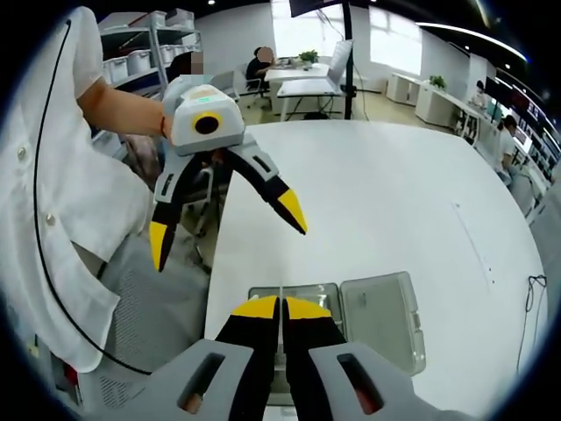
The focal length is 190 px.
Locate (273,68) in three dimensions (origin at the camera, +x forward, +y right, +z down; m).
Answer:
(2.336, -0.115, -2.377)

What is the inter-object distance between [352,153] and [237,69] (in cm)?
363.9

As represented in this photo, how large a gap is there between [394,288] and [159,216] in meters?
0.31

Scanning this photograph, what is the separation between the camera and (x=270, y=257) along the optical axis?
30.4 cm

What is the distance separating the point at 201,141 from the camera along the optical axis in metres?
0.16

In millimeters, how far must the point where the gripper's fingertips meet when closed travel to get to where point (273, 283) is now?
155

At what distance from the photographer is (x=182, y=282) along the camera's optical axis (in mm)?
243

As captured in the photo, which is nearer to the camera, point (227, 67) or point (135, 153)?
point (135, 153)

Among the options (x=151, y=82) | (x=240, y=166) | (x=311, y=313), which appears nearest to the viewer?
(x=311, y=313)

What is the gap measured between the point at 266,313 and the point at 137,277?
0.20 m

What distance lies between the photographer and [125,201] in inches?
7.06

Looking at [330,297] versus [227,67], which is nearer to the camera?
[330,297]

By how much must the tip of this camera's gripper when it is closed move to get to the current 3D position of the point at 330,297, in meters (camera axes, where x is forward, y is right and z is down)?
(0.097, 0.062, 0.048)

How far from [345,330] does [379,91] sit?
5451mm

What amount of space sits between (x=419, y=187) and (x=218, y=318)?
0.52 meters

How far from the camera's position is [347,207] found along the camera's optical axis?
356mm

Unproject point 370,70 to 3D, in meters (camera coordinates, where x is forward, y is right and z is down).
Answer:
(3.225, 2.264, -3.656)

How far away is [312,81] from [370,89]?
14.560ft

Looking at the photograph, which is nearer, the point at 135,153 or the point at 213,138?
the point at 213,138

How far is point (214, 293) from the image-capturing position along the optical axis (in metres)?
0.27

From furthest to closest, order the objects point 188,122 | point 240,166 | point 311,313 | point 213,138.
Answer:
point 240,166 > point 213,138 > point 188,122 > point 311,313

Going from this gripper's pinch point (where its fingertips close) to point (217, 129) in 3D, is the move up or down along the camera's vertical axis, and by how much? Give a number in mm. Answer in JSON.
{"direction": "up", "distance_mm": 144}

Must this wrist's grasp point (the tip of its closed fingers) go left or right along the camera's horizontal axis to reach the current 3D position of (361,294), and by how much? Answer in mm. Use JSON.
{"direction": "right", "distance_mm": 106}

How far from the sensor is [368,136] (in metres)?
0.55

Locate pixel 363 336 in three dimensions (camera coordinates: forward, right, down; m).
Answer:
(0.183, 0.105, 0.155)

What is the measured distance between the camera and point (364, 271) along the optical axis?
268 millimetres

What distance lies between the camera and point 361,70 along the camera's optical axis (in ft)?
10.80
